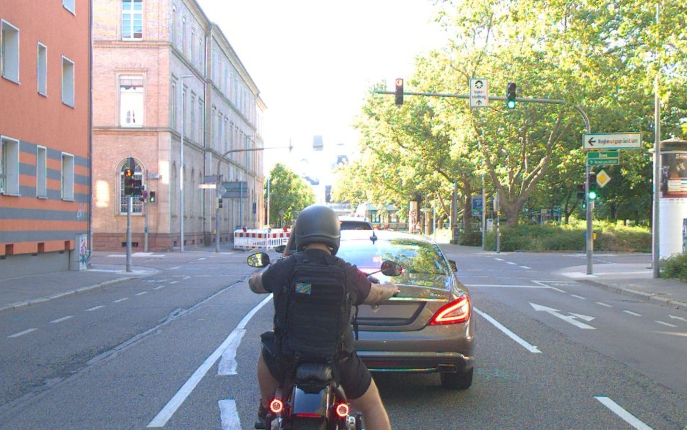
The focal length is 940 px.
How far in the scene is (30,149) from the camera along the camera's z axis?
25420 millimetres

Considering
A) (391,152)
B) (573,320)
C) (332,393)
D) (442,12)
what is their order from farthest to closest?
(391,152) > (442,12) > (573,320) > (332,393)

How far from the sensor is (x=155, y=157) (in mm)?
48408

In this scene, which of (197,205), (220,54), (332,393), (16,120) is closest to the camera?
(332,393)

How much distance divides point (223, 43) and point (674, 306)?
50.2 metres

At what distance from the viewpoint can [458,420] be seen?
7.48 m

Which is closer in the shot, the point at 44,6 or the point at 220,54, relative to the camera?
the point at 44,6

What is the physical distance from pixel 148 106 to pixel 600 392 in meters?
42.1

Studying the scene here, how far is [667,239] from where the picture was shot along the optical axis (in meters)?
32.0

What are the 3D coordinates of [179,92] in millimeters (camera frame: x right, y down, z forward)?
(-8887, -6328, 51545)

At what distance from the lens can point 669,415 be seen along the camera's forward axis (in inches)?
305

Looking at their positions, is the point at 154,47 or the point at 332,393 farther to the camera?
the point at 154,47

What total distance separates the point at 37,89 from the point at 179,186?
25.4 meters

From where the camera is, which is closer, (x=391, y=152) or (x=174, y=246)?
(x=174, y=246)

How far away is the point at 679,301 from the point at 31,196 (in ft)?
54.5

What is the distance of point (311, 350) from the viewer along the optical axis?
4.89 meters

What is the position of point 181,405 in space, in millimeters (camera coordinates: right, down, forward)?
(-1395, 1560, 8145)

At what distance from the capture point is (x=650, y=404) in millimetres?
8212

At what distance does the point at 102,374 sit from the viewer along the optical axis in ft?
32.5

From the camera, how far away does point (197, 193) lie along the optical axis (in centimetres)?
5762

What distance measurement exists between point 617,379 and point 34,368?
6191mm

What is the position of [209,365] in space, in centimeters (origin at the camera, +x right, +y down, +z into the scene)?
(-146, 157, 1033)

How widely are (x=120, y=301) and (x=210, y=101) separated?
42.6 metres
